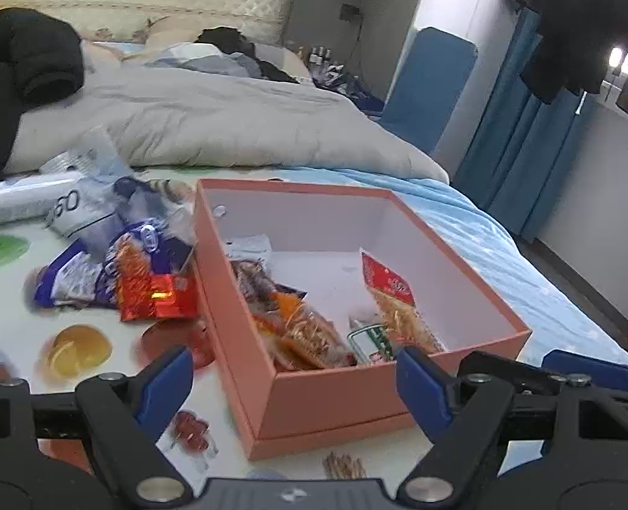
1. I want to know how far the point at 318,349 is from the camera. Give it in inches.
18.0 in
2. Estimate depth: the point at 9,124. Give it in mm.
632 mm
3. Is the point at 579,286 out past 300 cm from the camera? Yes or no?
no
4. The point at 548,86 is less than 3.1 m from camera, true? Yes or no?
yes
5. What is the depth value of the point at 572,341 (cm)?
69.4 cm
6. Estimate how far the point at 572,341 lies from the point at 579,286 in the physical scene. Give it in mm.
1709 mm
